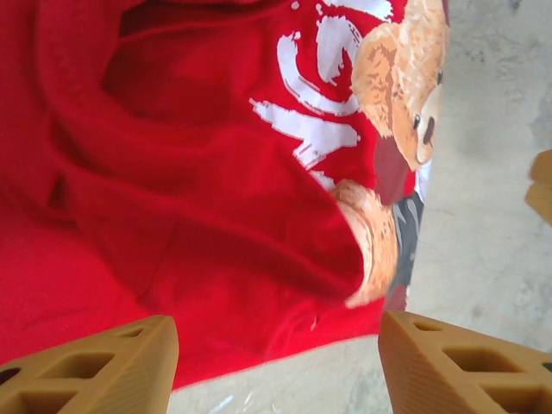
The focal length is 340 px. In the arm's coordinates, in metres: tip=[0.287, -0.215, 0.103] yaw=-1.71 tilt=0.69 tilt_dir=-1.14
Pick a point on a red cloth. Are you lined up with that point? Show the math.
Red cloth: pixel (230, 256)
Going straight down, the gripper lands at: (231, 297)
Gap right in the picture ≈ 0.000 m
Gap up in the picture ≈ 0.015 m
Picture right, in the arm's axes = (cos(yaw), sin(yaw)) = (cos(-1.71), sin(-1.71)) = (-0.139, -0.990)
Picture up, in the arm's axes = (-sin(yaw), cos(yaw)) = (0.990, -0.139)
Move = gap right · picture right + gap up · picture up = 0.000 · (-0.139, -0.990) + 0.015 · (0.990, -0.139) = (0.015, -0.002) m
Target = tip + move = (0.287, -0.215) + (0.015, -0.002) = (0.302, -0.217) m
Distance to move = √(0.015² + (-0.002)²) = 0.015 m
Lined up (within 0.02 m)? 0.015 < 0.02, so yes
